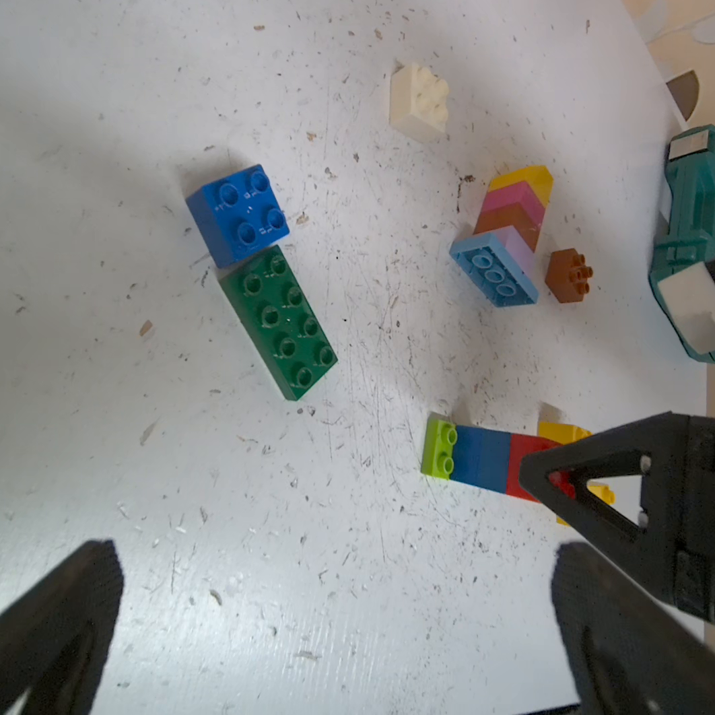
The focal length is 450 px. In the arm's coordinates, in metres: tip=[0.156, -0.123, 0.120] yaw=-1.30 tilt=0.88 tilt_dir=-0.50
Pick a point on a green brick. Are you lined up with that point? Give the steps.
Green brick: at (265, 292)
Where the gripper would land, going straight down: (158, 473)
Gap right in the picture ≈ 0.042 m
Gap up in the picture ≈ 0.071 m
Picture right, in the arm's axes = (cos(yaw), sin(yaw)) = (cos(-1.30), sin(-1.30)) = (0.267, -0.964)
Picture up, in the arm's axes = (-sin(yaw), cos(yaw)) = (0.964, 0.267)
Move = gap right · picture right + gap up · picture up = 0.042 · (0.267, -0.964) + 0.071 · (0.964, 0.267) = (0.080, -0.022) m
New position = tip + move = (0.156, -0.123) + (0.080, -0.022) = (0.236, -0.145) m
Length of the move = √(0.080² + (-0.022)²) = 0.083 m
Lined up (within 0.02 m)? 0.083 ≥ 0.02, so no
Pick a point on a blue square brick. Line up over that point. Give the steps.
Blue square brick: at (481, 452)
Where the gripper would land, going straight down: (158, 473)
Gap right in the picture ≈ 0.179 m
Gap up in the picture ≈ -0.008 m, after correcting for the viewing angle (in raw pixels, the point is above the landing spot)
Picture right, in the arm's axes = (cos(yaw), sin(yaw)) = (cos(-1.30), sin(-1.30)) = (0.267, -0.964)
Picture up, in the arm's axes = (-sin(yaw), cos(yaw)) = (0.964, 0.267)
Move = gap right · picture right + gap up · picture up = 0.179 · (0.267, -0.964) + (-0.008) · (0.964, 0.267) = (0.040, -0.175) m
New position = tip + move = (0.156, -0.123) + (0.040, -0.175) = (0.196, -0.298) m
Length of the move = √(0.040² + (-0.175)²) = 0.180 m
Lined up already (within 0.02 m)? 0.180 ≥ 0.02, so no
